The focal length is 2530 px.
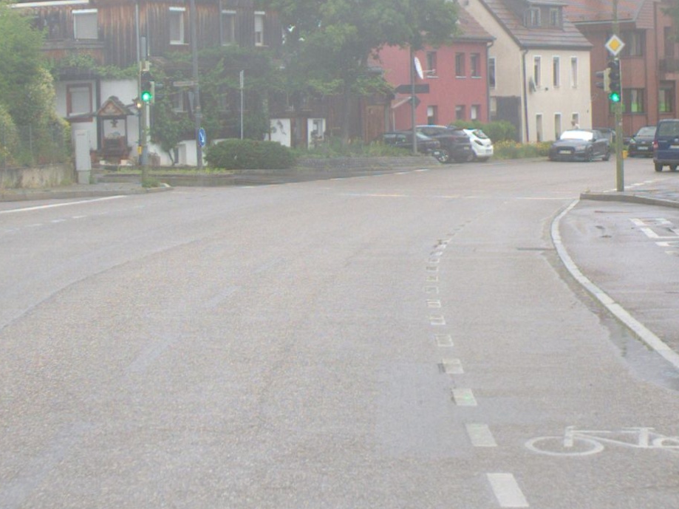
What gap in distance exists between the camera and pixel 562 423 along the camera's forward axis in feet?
45.4

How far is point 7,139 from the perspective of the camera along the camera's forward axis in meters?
59.4

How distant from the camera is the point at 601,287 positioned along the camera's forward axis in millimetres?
25691

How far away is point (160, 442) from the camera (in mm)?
12789

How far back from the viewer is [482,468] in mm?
11914

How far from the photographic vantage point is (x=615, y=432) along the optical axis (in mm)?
13462

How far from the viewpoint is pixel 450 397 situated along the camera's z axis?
15211 mm

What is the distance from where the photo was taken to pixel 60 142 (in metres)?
65.0
